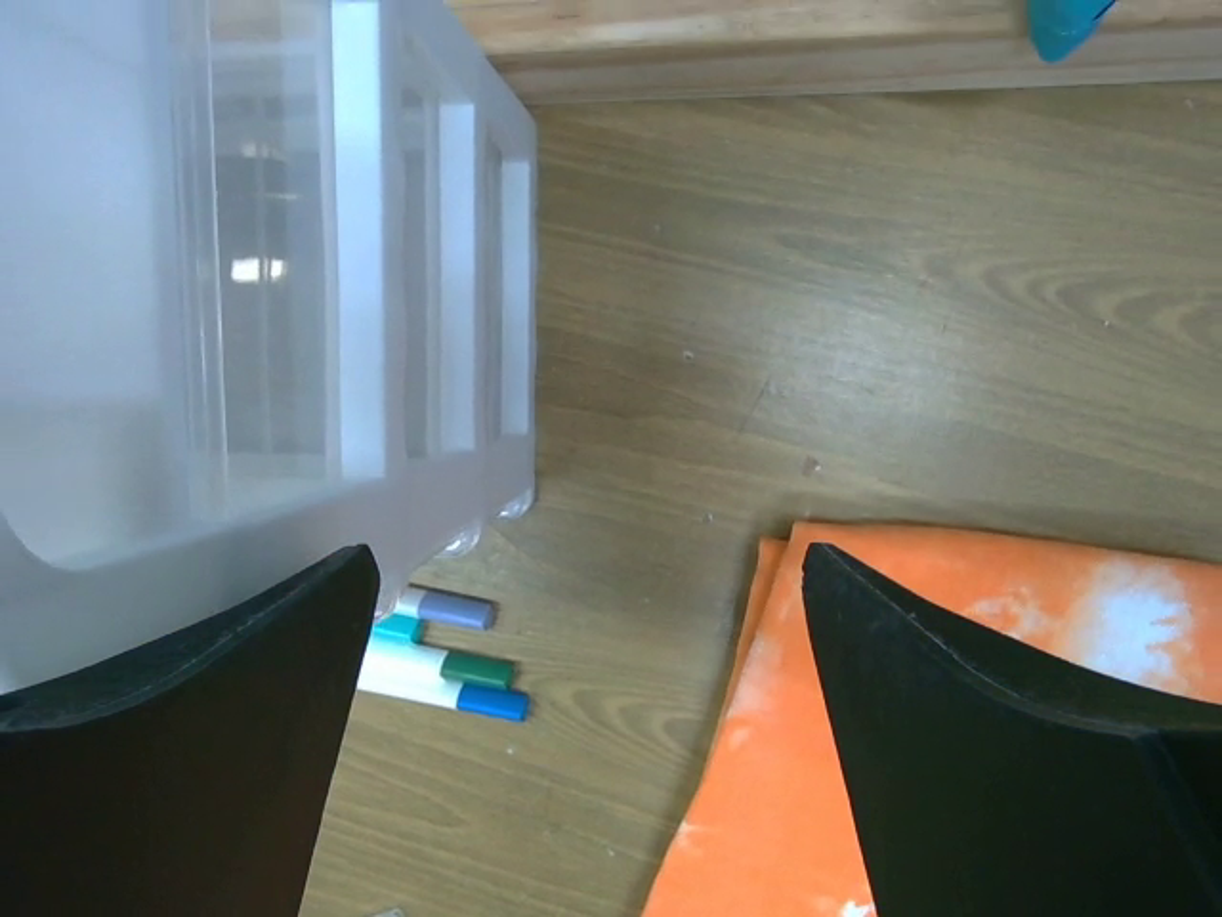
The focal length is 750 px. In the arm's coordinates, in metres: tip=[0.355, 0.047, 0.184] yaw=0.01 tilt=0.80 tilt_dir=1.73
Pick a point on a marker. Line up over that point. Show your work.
Marker: pixel (443, 610)
Going straight down, the gripper lands at: (662, 476)
Offset right in the image ≈ -0.095 m
Offset up in the image ≈ -0.059 m
Image right, in the arm's axes = (cos(yaw), sin(yaw)) = (cos(0.01), sin(0.01)) = (1.000, 0.010)
Image up, in the arm's axes = (-sin(yaw), cos(yaw)) = (-0.010, 1.000)
Move = offset right × image right + offset up × image up = -0.095 × (1.000, 0.010) + (-0.059) × (-0.010, 1.000) = (-0.094, -0.060) m
New position = tip + move = (0.355, 0.047) + (-0.094, -0.060) = (0.261, -0.013) m
Distance to move = √((-0.094)² + (-0.060)²) = 0.112 m
Lined up to begin with (within 0.02 m)? 0.112 ≥ 0.02, so no
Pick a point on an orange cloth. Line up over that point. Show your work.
Orange cloth: pixel (766, 841)
Going straight down, the gripper lands at: (662, 476)
Offset right in the image ≈ 0.044 m
Offset up in the image ≈ -0.147 m
Image right, in the arm's axes = (cos(yaw), sin(yaw)) = (cos(0.01), sin(0.01)) = (1.000, 0.010)
Image up, in the arm's axes = (-sin(yaw), cos(yaw)) = (-0.010, 1.000)
Move = offset right × image right + offset up × image up = 0.044 × (1.000, 0.010) + (-0.147) × (-0.010, 1.000) = (0.045, -0.147) m
New position = tip + move = (0.355, 0.047) + (0.045, -0.147) = (0.400, -0.100) m
Distance to move = √(0.045² + (-0.147)²) = 0.154 m
Lined up to begin with (within 0.02 m)? 0.154 ≥ 0.02, so no
